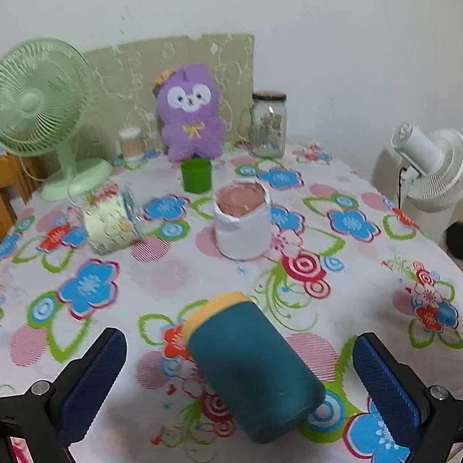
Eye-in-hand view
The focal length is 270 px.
If the purple plush at (186,101) were slid straight toward the green fan at (36,99), would it move right or left across the image?
left
From the camera's spot, on which side of the purple plush at (186,101) should I tell someone to look for the green fan at (36,99), right or left?
left
